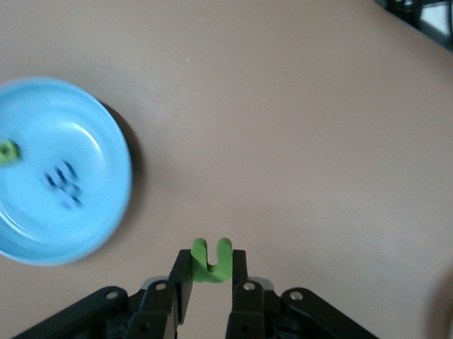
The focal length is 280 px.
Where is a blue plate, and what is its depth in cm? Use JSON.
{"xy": [65, 192], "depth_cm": 30.6}
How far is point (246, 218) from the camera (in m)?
0.31
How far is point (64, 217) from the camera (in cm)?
30.9
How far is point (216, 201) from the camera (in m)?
0.31
